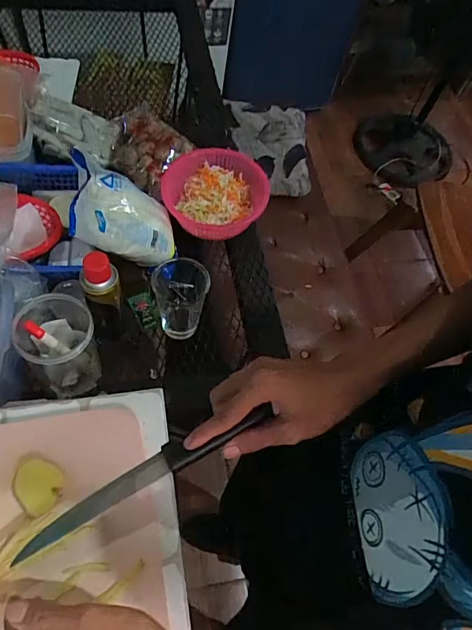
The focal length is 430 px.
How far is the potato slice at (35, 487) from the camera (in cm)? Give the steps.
Edges: (36, 457), (36, 518)
True span ≈ 5.9 cm
Span in pixels = 518 − 457 = 61 px
Distance from the camera = focal length × true span / span in pixels = 430 × 5.9 / 61 = 41.6 cm
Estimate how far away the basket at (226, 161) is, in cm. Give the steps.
Edges: (160, 193), (270, 193)
True span ≈ 20.5 cm
Span in pixels = 270 − 160 = 110 px
Distance from the camera = focal length × true span / span in pixels = 430 × 20.5 / 110 = 80.1 cm
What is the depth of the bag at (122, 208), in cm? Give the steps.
Edges: (73, 149), (173, 257)
True span ≈ 23.9 cm
Span in pixels = √((173 − 73)² + (257 − 149)²) = 147 px
Distance from the camera = focal length × true span / span in pixels = 430 × 23.9 / 147 = 69.9 cm
